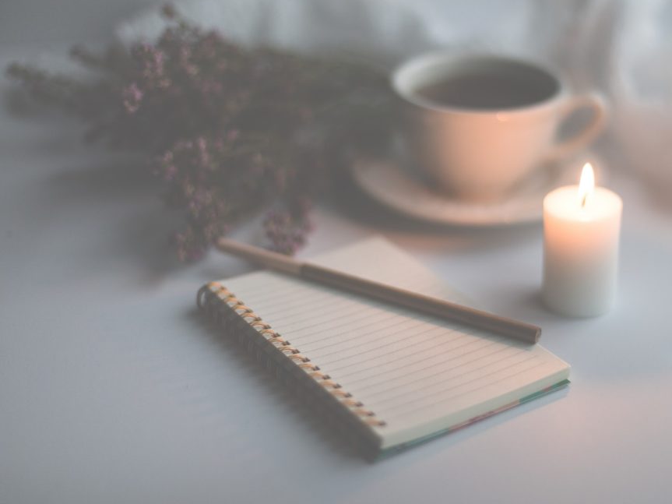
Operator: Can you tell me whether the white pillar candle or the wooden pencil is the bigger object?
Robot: wooden pencil
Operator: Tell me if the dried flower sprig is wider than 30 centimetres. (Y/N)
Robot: N
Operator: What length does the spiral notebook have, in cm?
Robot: 17.4
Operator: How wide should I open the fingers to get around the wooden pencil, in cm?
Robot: 0.7
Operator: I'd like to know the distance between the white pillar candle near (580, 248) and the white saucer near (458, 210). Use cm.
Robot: 11.4
